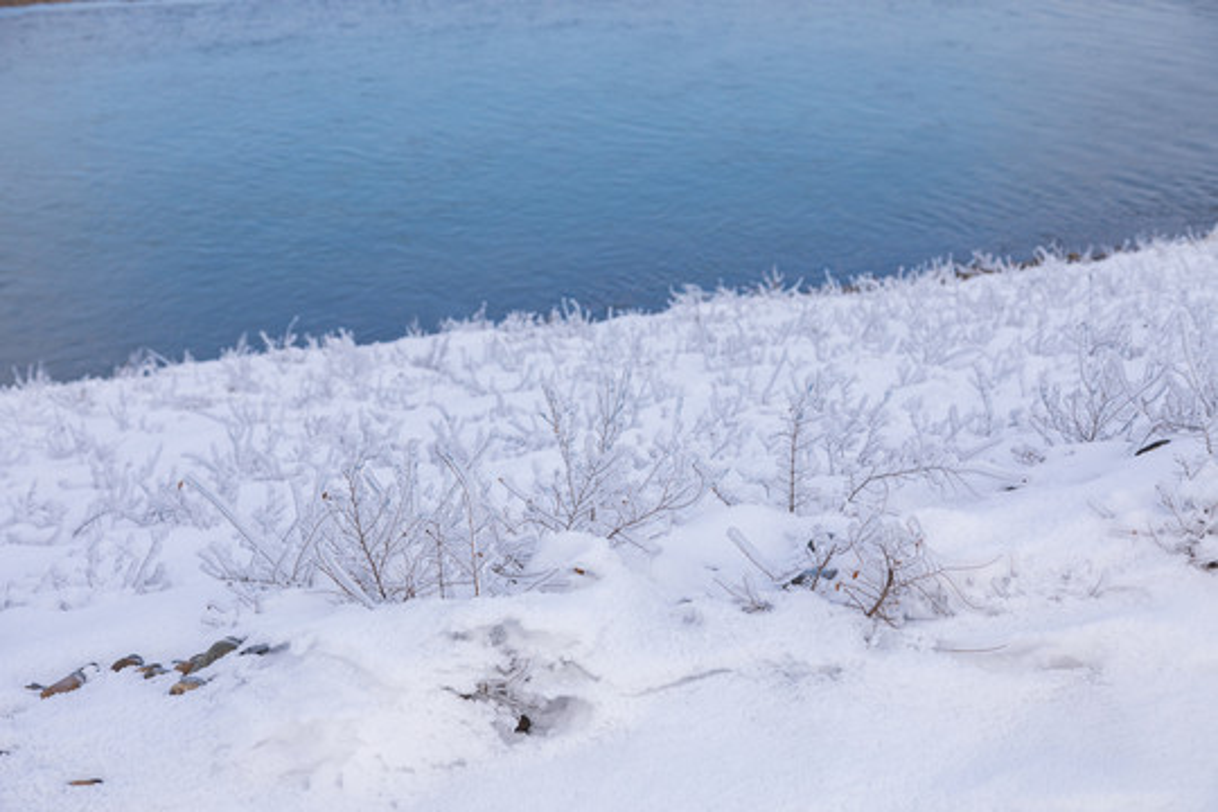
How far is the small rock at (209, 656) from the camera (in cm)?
324.4
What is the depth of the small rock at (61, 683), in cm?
324.6
